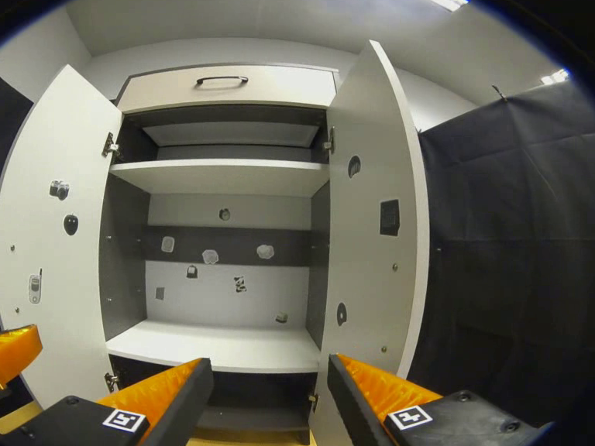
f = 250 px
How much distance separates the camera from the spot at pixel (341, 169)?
42.0 cm
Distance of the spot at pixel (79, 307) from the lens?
29.0 cm
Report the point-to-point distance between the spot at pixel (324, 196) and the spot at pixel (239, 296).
40.1 cm
